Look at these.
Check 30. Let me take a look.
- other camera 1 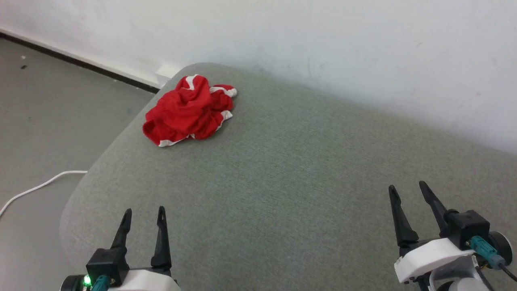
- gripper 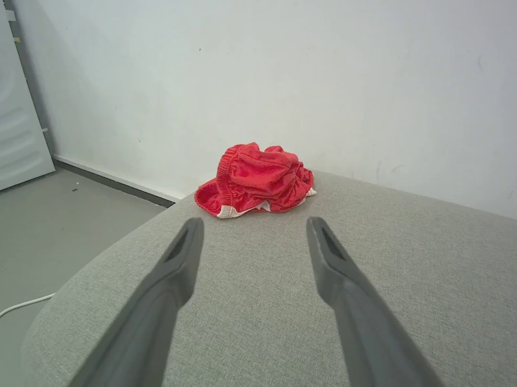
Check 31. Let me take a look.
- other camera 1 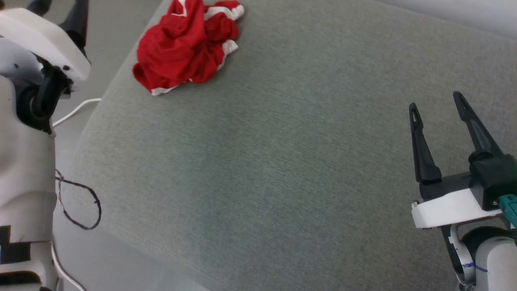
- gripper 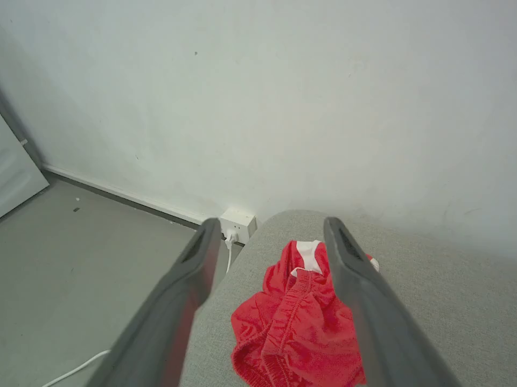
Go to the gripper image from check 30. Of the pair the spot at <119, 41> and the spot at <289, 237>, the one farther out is the spot at <119, 41>.
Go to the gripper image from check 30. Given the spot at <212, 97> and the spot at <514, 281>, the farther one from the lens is the spot at <212, 97>.
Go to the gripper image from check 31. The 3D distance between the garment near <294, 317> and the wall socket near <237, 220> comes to 51 centimetres.
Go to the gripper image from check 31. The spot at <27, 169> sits 106 centimetres from the camera.
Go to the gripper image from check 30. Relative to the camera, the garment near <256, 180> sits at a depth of 34 centimetres.
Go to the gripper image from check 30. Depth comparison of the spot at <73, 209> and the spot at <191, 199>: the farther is the spot at <73, 209>.
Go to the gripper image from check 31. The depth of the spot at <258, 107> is 51 centimetres.
